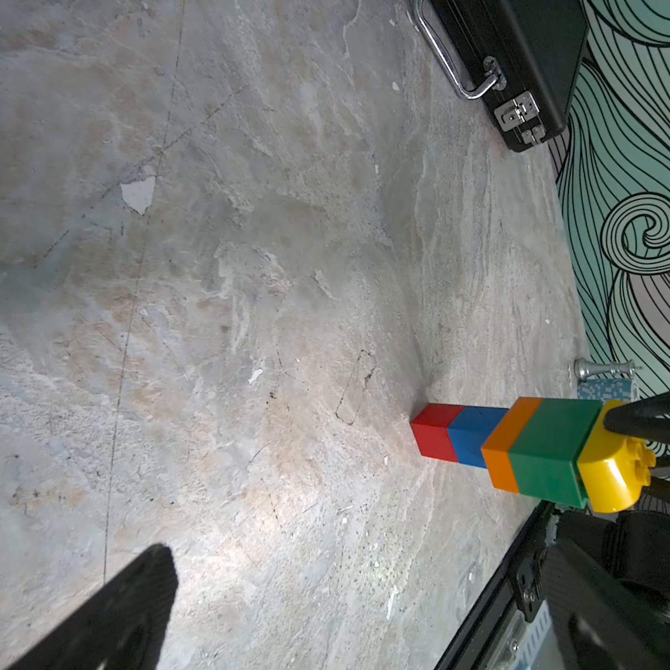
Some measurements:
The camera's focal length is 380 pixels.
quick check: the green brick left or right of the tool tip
right
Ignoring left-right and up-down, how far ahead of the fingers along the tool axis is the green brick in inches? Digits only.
4.6
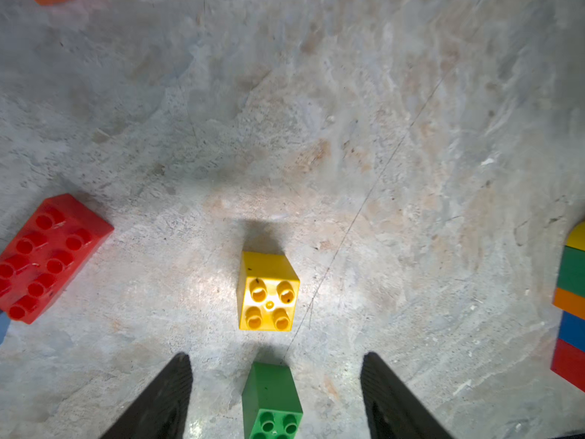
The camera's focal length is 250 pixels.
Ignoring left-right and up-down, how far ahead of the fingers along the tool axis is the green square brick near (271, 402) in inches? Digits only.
1.5
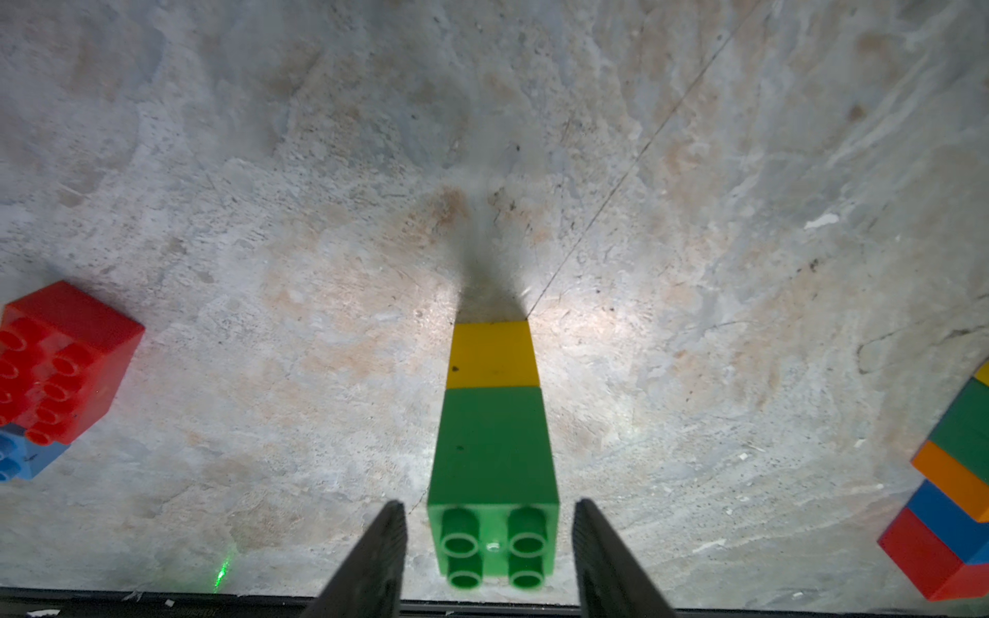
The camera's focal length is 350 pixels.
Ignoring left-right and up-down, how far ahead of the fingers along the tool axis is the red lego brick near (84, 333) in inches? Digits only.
2.1
